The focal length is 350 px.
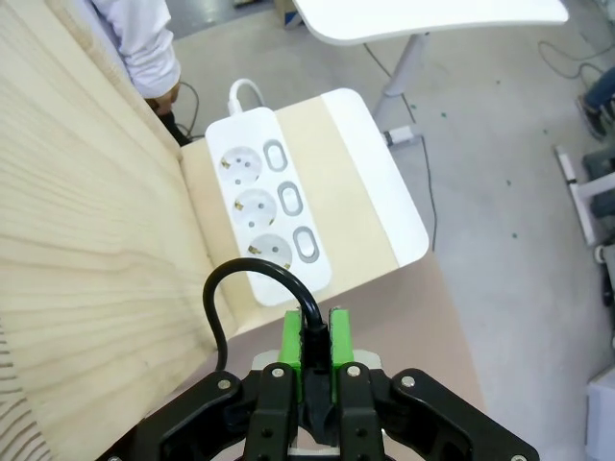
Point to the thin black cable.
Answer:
(312, 309)

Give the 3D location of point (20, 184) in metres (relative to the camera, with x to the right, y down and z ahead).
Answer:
(-0.084, -0.016, 0.076)

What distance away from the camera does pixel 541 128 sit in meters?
1.452

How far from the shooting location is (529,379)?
4.121 ft

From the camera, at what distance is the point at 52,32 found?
10.9 cm

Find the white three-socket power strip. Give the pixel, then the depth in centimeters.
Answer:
(270, 219), 29.4 centimeters

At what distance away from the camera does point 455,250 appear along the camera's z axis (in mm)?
1331

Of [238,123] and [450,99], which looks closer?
[238,123]

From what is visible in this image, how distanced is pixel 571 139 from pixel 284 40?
62.57 inches

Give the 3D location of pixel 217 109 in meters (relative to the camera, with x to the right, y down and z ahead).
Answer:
(-0.384, -0.548, 1.381)

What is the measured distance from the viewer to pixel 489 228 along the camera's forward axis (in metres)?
1.350

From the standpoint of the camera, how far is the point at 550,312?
1305 millimetres

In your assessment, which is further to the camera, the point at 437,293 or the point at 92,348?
the point at 437,293

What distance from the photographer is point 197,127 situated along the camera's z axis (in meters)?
1.365

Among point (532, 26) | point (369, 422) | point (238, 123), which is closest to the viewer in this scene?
point (369, 422)

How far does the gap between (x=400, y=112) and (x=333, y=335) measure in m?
1.470

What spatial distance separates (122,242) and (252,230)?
0.514 ft

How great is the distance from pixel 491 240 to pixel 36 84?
153.1 cm

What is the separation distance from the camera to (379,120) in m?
1.091
